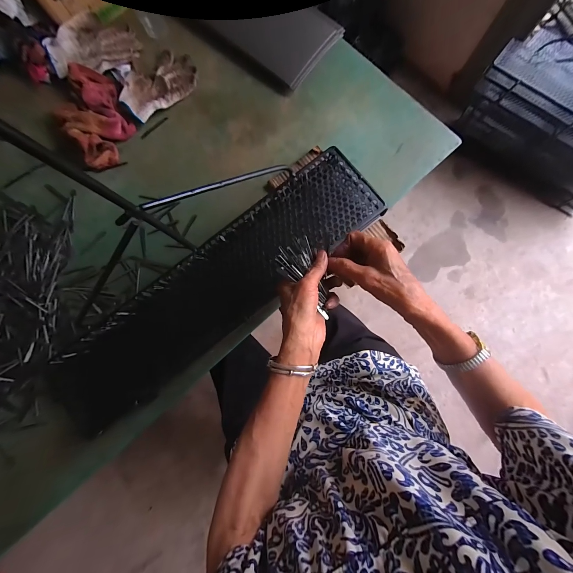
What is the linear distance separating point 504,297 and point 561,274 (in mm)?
272

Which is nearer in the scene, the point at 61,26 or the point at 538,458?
the point at 538,458

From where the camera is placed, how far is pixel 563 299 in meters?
1.052

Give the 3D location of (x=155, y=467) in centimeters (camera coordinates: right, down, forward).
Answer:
(-49.0, 67.8, 96.8)

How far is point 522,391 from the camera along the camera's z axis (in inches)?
12.85

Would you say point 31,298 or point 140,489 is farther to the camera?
point 140,489

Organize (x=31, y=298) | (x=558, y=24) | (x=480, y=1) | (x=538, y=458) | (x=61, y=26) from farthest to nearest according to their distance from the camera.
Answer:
(x=558, y=24) > (x=480, y=1) > (x=61, y=26) > (x=31, y=298) > (x=538, y=458)

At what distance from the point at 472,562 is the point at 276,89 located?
0.694 metres

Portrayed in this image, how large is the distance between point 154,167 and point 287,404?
0.516 m

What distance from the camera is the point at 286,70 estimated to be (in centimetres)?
58.5

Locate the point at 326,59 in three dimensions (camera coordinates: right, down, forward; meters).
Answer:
(0.082, -0.473, 0.536)

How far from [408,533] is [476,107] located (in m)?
1.308

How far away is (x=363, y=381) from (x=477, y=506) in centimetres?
25.2

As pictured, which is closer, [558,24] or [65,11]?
[65,11]

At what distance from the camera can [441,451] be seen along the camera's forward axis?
0.868 feet

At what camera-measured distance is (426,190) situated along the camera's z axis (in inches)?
42.48

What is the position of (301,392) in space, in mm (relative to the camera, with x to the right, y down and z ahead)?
(18, 127, 309)

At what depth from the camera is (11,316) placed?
480 millimetres

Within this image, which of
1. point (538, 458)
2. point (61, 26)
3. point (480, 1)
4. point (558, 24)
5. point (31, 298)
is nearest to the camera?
point (538, 458)

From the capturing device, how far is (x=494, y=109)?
916 mm

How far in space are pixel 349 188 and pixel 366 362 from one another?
1.009ft

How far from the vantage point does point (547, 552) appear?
0.489ft

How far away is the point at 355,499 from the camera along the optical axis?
25.0 cm
